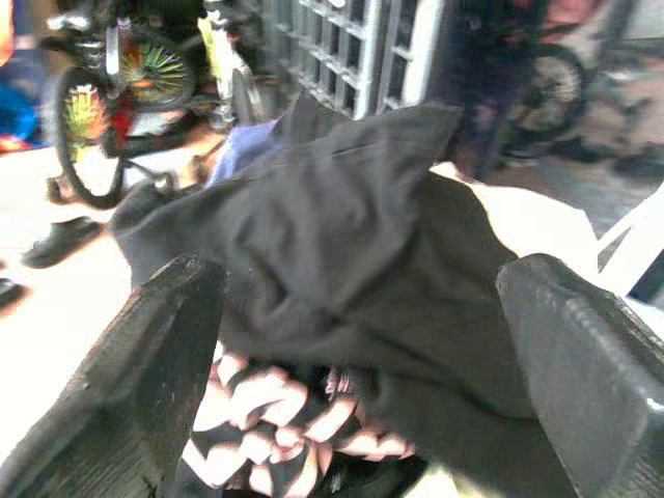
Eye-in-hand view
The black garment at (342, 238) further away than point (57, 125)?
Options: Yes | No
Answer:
No
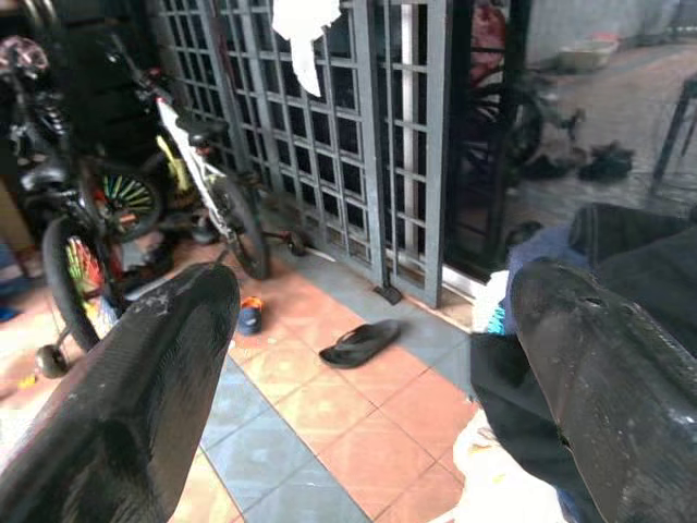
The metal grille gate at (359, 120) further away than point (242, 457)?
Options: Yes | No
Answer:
Yes
